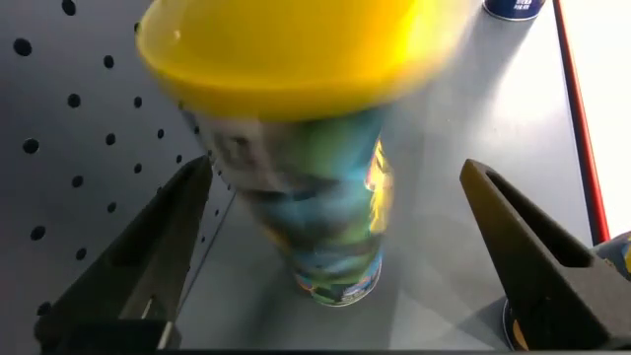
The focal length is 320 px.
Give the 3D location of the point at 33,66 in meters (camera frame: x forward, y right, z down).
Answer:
(0.140, -0.124, -0.052)

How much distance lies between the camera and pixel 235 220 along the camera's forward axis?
11.08 inches

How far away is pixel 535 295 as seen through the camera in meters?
0.09

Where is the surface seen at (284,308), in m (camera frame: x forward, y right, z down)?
(0.238, -0.023, 0.092)

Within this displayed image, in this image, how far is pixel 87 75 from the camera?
6.33 inches

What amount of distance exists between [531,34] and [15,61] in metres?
0.46

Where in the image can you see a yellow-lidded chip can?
(330, 232)

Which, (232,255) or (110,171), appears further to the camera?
(232,255)

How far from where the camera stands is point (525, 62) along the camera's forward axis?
1.124 feet

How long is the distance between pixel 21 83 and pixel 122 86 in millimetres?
47

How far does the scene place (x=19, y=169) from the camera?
5.45 inches

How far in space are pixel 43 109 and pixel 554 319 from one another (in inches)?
8.17

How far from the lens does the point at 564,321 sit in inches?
3.04

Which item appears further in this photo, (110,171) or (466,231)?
(466,231)

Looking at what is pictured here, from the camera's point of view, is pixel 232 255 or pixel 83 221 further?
pixel 232 255

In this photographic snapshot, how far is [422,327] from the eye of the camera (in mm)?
217

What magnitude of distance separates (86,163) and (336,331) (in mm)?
186

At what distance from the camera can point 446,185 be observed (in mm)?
274
